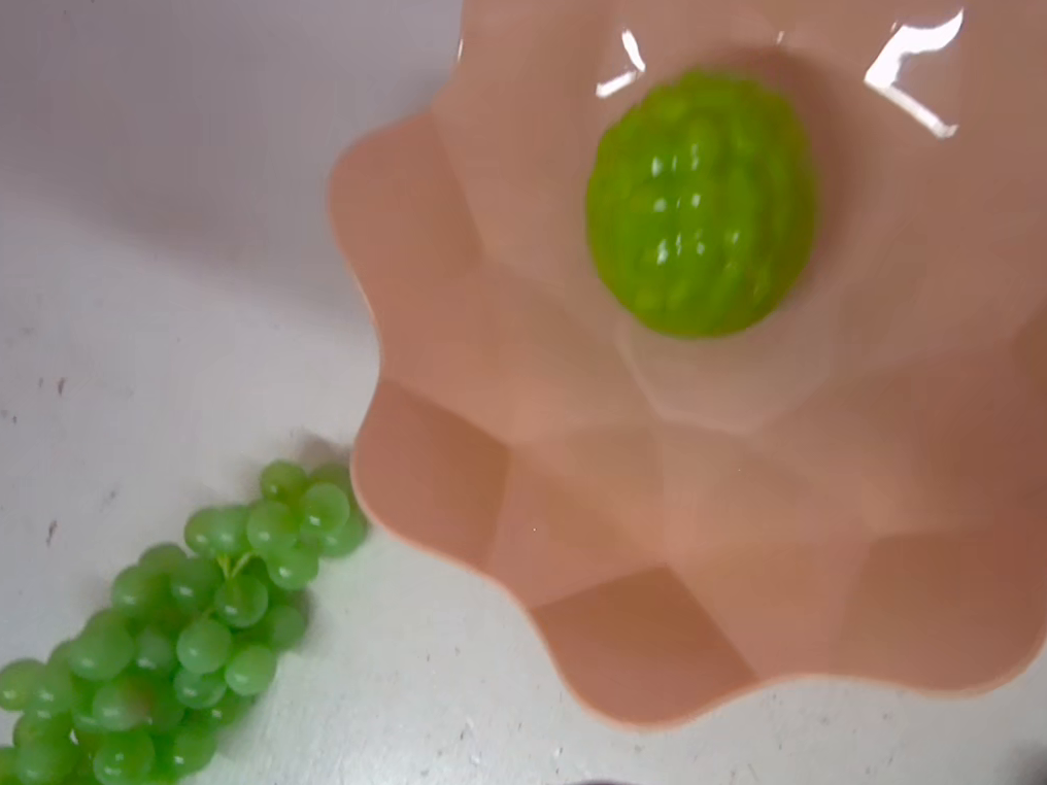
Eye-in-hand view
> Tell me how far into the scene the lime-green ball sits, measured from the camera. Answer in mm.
192
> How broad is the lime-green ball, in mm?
68
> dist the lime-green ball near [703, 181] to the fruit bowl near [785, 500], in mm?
101
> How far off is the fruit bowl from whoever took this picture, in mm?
234
